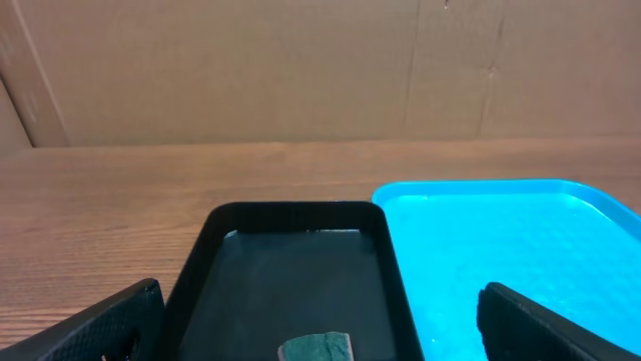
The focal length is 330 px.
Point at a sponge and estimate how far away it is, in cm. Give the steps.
Pixel: (324, 346)
Opposite edges: (280, 346), (351, 346)
Size in pixels = 351 - 280 = 71 px
Actual size ~ 5.0 cm
Depth = focal length * actual size / size in pixels = 330 * 5.0 / 71 = 23.2 cm
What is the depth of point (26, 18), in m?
0.49
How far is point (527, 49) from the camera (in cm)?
54.6
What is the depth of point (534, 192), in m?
0.44
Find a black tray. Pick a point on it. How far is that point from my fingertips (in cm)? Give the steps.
Where the fingertips would meet: at (318, 296), depth ~ 9.5 cm
Black tray: at (290, 276), depth ~ 31.6 cm
Forward = object depth - fingertip depth = 31.6 - 9.5 = 22.1 cm
Right of the fingertips ~ -2.9 cm
Down from the fingertips ~ 5.8 cm
Straight-line distance = sqrt(forward**2 + right**2 + down**2) = sqrt(22.1**2 + (-2.9)**2 + 5.8**2) = 23.0 cm
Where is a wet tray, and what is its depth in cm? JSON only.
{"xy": [537, 235], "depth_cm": 36.6}
